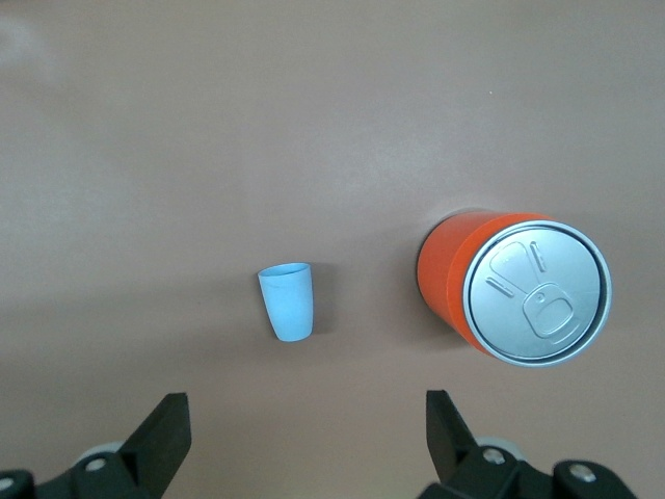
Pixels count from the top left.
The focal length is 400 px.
The grey lid at (536, 285): how wide? Tell me briefly. Around 6 inches across.
Need the closer of the grey lid at (536, 285) and the cup at (285, 283) to the camera. Answer in a sentence. I'd say the grey lid.
How long is the cup at (285, 283), as best you can tell? Tell me briefly. Approximately 5 inches.
Width across the cup at (285, 283), please. Tell me briefly. 3 inches or so.
